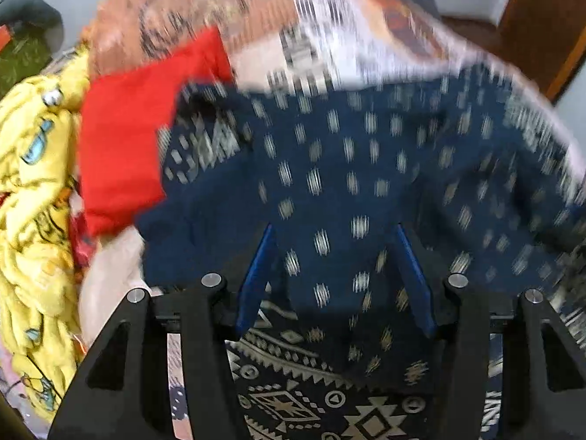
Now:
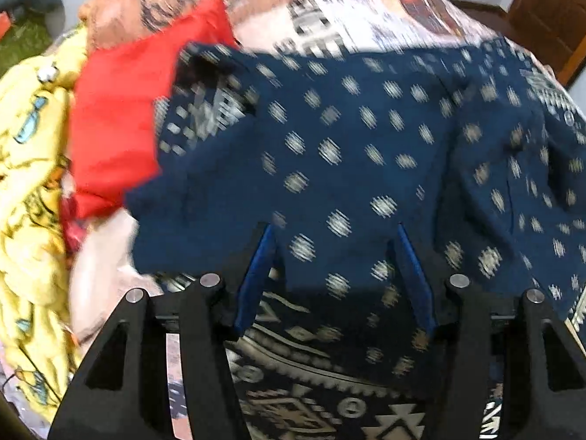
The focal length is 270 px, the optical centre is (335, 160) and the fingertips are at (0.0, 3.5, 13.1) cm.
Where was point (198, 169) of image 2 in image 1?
[200, 196]
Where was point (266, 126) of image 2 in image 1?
[260, 158]
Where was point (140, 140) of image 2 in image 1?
[145, 165]
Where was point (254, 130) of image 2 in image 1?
[250, 162]
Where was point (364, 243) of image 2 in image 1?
[346, 257]
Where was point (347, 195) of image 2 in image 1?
[330, 216]
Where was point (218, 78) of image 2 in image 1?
[216, 114]
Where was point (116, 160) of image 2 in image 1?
[122, 183]
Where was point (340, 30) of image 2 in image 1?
[328, 61]
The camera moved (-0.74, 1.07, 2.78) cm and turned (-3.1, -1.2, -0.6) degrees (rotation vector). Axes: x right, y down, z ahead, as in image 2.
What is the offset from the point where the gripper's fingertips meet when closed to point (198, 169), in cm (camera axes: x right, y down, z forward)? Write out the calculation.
Match in image 1: (200, 196)
Lens distortion: too large to triangulate
Depth by eye ≈ 17.8 cm
Right of the camera ≈ -9.9 cm
Down from the camera ≈ 0.7 cm
Offset = (right, down, depth) - fingertips = (-9.9, 0.7, 17.8) - (0.0, 3.5, 13.1) = (-9.9, -2.8, 4.7) cm
Between the fingers? no
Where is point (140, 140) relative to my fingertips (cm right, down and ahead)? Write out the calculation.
Match in image 1: (145, 165)
Lens distortion: too large to triangulate
Depth by eye ≈ 20.8 cm
Right of the camera ≈ -18.6 cm
Down from the camera ≈ -1.9 cm
Offset = (right, down, depth) - fingertips = (-18.6, -1.9, 20.8) - (0.0, 3.5, 13.1) = (-18.6, -5.4, 7.7) cm
Between the fingers? no
